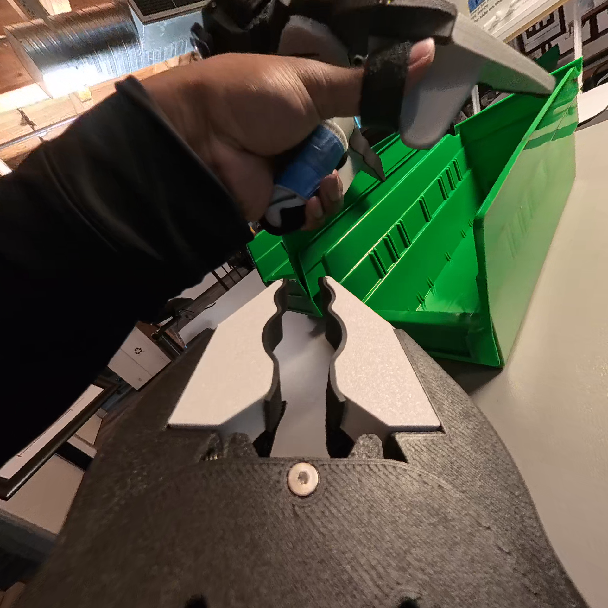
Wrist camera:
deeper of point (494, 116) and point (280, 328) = Point (494, 116).
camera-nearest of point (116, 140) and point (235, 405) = Point (235, 405).
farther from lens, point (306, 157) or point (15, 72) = Point (15, 72).
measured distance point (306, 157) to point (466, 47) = 92 mm.
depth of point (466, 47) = 126 mm.
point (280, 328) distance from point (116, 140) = 118 mm.
